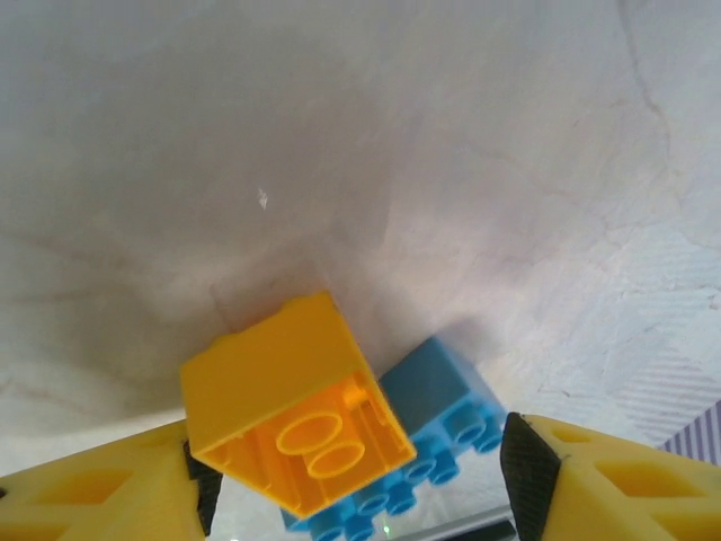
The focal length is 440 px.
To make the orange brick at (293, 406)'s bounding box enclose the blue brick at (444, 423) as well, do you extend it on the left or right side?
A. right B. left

A

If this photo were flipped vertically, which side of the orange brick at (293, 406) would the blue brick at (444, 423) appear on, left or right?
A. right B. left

A

